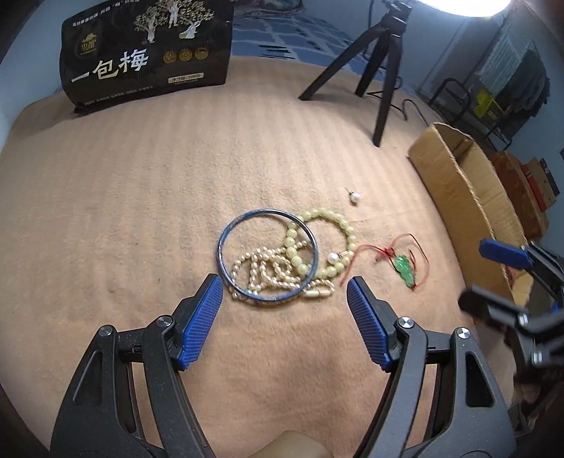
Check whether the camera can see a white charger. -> no
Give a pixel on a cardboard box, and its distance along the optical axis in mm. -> <457, 189>, 178 mm
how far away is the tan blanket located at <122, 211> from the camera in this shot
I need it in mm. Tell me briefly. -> The distance between the lens and the tan blanket located at <122, 211> is 139 mm.
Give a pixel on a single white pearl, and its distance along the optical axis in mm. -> <354, 198>, 190 mm
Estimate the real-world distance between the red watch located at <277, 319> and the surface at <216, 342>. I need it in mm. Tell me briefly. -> I don't see any red watch in this image.
